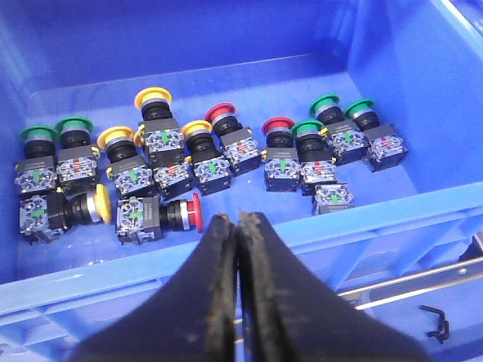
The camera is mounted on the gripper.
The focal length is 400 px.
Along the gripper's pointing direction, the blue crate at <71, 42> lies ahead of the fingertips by 35.3 centimeters.
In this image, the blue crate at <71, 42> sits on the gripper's left.
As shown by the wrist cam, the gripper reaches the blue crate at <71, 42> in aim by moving up.
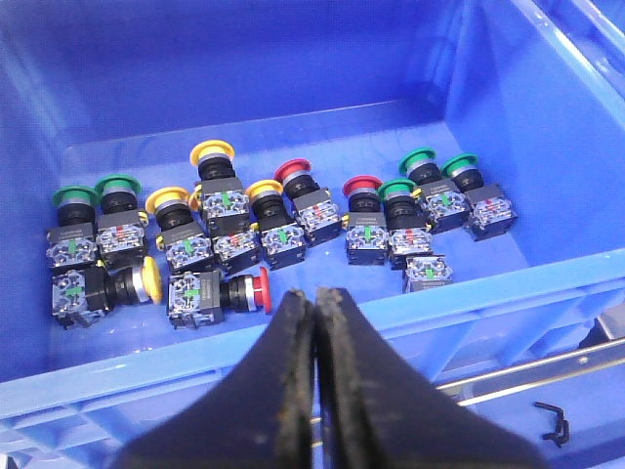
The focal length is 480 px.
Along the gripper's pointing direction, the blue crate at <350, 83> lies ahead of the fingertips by 42.5 centimeters.
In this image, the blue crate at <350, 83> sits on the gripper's right.
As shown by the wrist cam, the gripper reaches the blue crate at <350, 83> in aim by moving up.
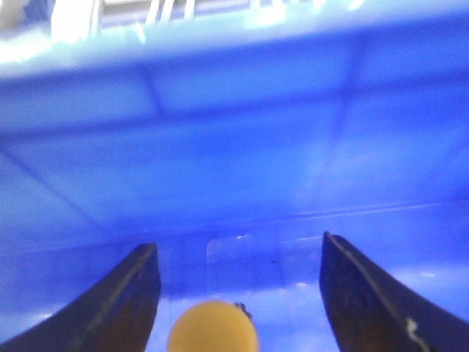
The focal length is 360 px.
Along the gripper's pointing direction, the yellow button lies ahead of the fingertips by 3.1 centimeters.
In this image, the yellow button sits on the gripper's left.
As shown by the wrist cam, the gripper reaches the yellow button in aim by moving down.
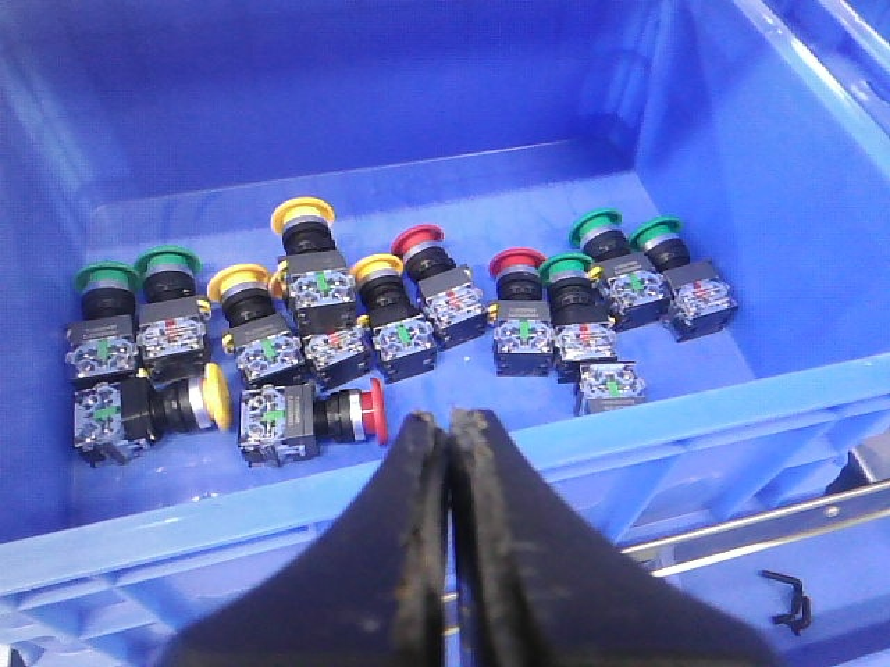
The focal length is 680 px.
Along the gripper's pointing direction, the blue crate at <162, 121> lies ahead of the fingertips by 35.4 centimeters.
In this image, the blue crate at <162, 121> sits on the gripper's left.
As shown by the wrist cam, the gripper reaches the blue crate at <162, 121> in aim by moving up.
